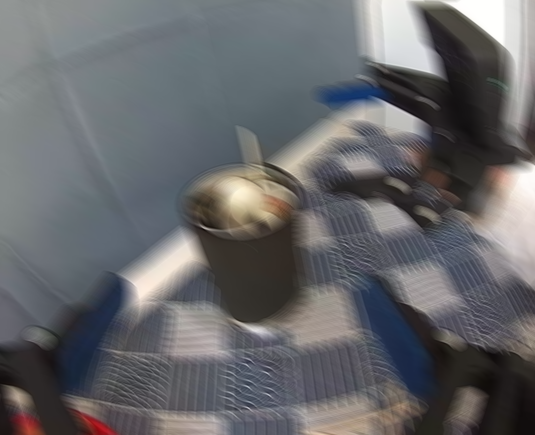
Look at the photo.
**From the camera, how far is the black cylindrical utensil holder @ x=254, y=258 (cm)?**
23.8 cm

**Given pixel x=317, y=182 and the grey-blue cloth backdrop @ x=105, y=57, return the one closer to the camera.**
the grey-blue cloth backdrop @ x=105, y=57

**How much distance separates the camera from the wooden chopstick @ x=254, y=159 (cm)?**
28.5 cm

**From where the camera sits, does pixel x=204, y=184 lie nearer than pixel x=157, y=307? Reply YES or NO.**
YES

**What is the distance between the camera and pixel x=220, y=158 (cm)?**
45.0 cm

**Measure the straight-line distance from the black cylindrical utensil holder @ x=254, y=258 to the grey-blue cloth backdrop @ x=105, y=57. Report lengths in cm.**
27.1 cm

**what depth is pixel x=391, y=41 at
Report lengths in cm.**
71.1 cm

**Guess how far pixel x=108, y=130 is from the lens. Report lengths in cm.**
28.8 cm

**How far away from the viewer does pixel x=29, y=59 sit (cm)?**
18.0 cm

